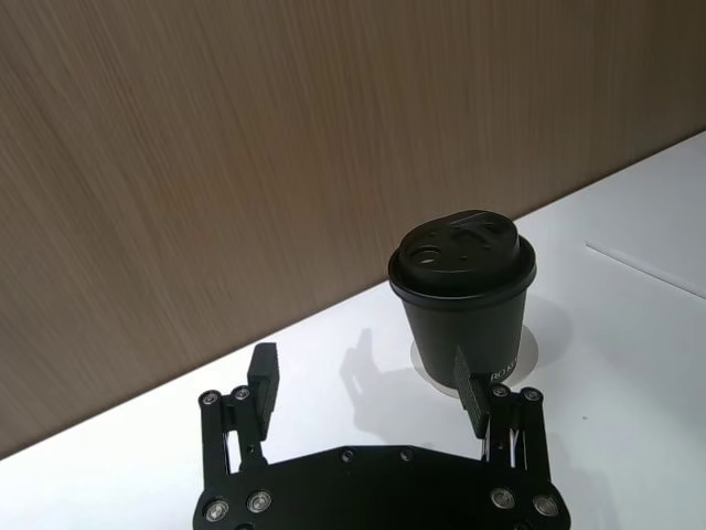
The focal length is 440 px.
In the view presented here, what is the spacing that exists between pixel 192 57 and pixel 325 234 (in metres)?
0.174

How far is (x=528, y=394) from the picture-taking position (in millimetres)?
150

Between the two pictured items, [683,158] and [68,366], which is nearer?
[68,366]

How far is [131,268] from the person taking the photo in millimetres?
331

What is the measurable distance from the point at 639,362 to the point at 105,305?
1.270 ft

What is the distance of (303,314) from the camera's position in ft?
1.372

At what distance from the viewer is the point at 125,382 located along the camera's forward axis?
363 mm

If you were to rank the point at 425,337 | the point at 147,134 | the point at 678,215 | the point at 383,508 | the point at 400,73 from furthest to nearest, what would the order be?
the point at 678,215 > the point at 400,73 > the point at 147,134 > the point at 425,337 > the point at 383,508

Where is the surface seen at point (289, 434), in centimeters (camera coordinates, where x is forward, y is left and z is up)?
(29.9, 4.3, -11.5)

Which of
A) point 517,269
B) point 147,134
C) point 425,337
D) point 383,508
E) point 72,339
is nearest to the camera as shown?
point 383,508

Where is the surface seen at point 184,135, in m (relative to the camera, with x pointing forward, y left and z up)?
(0.313, 0.121, 0.095)

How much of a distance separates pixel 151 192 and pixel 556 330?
0.320 metres

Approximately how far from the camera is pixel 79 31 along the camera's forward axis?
264mm

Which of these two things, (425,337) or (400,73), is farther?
(400,73)

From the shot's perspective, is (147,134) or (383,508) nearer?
(383,508)

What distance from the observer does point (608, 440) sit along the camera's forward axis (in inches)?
9.71

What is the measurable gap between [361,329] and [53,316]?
23.9 centimetres

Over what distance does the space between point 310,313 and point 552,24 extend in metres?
0.364

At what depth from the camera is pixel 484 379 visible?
0.159 m

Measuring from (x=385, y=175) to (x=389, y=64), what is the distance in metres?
0.093

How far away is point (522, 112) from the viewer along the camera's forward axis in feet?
1.446

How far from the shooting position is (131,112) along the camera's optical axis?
29.2cm

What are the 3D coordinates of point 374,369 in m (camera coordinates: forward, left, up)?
(0.337, -0.018, -0.079)
